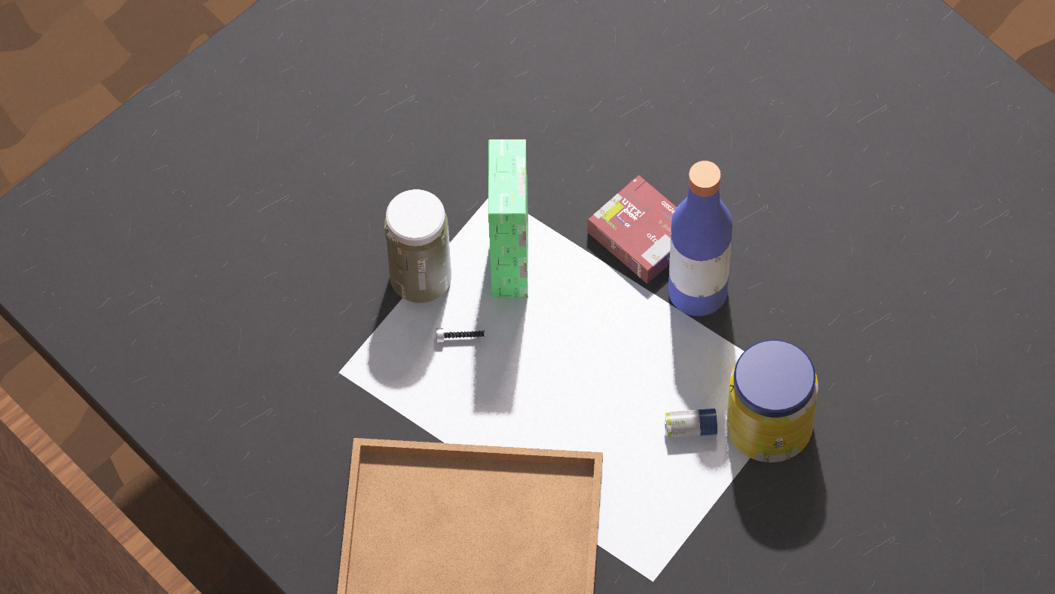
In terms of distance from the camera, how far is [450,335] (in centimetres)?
346.8

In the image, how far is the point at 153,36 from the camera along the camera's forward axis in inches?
172.92

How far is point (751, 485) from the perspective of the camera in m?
3.394

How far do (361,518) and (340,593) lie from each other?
0.089 metres

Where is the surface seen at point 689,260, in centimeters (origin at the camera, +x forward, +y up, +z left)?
(338.9, 3.6, -16.0)

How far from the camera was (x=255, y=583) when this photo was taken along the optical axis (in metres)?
4.027

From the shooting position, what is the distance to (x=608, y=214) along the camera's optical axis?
3.512 m

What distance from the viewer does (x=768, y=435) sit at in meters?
3.347

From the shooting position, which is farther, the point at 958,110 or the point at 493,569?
the point at 958,110

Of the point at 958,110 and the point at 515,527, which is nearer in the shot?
the point at 515,527

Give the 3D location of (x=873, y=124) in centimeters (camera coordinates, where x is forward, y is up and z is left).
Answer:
(359.1, 18.0, -36.0)

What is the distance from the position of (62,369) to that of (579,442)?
52.8cm

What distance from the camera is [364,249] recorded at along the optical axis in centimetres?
352.9

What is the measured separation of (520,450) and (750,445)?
226mm

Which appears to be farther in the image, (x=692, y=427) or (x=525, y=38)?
(x=525, y=38)

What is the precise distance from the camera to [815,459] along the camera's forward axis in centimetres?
340.7

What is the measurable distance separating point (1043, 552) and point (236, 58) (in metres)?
0.994
